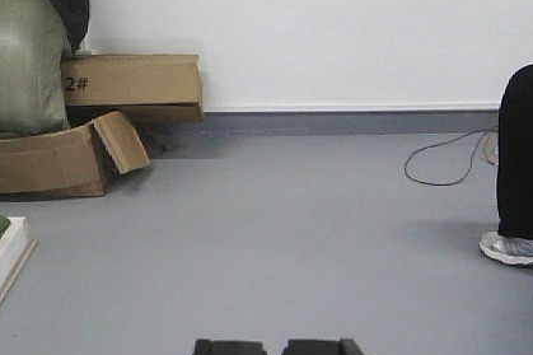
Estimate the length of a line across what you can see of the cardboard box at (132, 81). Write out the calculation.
Physical span ≈ 25.4 cm
Opposite edges: (132, 55), (132, 120)
Apparent span = 120 − 55 = 65 px
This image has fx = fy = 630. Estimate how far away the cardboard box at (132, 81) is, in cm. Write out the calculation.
Distance = focal length × physical span ÷ apparent span = 630 × 25.4 ÷ 65 = 246.2 cm
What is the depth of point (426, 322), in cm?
156.4
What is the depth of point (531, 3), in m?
2.372
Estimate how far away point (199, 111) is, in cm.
233.0
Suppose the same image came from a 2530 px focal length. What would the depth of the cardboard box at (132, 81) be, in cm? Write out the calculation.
Distance = focal length × physical span ÷ apparent span = 2530 × 25.4 ÷ 65 = 988.6 cm
